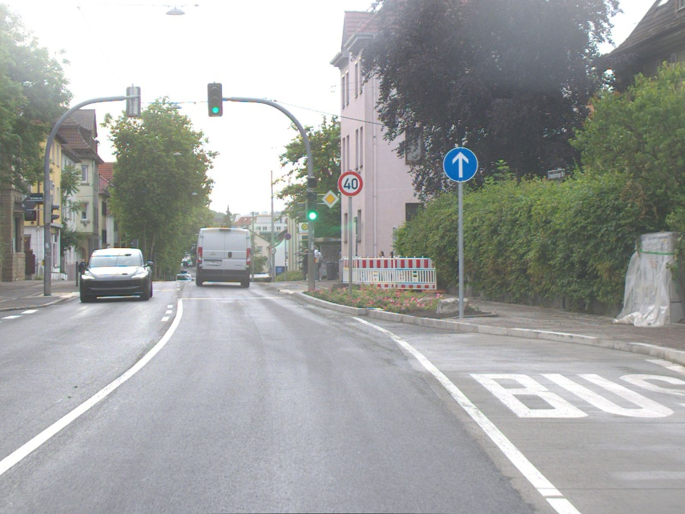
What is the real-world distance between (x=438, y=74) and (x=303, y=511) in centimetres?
3663

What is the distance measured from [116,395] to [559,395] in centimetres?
428

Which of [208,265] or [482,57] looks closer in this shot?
[482,57]

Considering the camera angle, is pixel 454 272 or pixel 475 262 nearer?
pixel 475 262

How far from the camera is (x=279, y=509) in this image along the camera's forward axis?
8.14 metres

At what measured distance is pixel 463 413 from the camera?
12.7 meters

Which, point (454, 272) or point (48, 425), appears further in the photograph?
point (454, 272)

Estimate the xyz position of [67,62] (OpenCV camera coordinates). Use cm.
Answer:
(-1147, -805, 6099)

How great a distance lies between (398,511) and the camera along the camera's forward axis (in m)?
8.21

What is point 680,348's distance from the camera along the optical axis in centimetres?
1879

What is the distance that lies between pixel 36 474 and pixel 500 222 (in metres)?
24.9

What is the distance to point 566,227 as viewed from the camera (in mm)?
28366

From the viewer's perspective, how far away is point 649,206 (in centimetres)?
2444

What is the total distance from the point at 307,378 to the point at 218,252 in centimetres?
3926

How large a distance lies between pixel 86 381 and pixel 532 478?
752 cm

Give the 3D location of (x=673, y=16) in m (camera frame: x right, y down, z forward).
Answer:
(10.83, -7.82, 48.12)

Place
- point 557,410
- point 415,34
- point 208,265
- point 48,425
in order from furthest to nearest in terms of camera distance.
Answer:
point 208,265 > point 415,34 > point 557,410 > point 48,425

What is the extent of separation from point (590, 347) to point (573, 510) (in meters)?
12.4

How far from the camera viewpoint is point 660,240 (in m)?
24.0

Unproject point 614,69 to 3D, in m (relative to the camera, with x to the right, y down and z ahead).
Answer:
(9.01, -6.17, 48.77)

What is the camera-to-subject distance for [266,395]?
13986mm

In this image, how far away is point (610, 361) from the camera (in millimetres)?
18185

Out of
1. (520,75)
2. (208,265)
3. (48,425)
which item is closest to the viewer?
(48,425)
